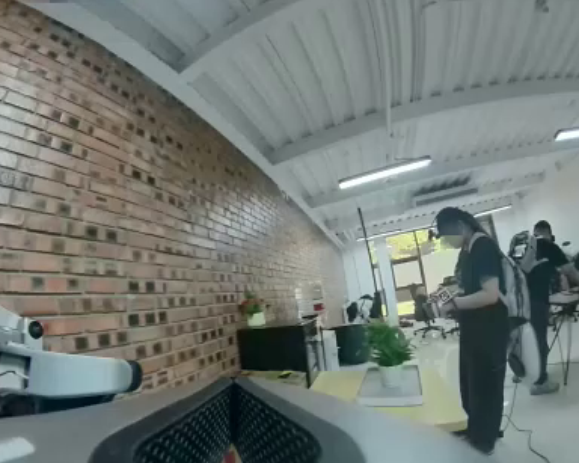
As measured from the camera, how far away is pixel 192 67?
1.332 m

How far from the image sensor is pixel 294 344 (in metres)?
1.077

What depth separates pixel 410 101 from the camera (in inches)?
92.22

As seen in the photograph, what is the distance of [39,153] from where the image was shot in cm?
45.8

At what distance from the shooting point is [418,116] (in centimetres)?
227.7

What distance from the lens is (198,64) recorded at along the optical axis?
1.329 m

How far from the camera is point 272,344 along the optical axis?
112.1 cm

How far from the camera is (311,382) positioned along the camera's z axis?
0.992 m

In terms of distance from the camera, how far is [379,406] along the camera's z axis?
68.0 cm
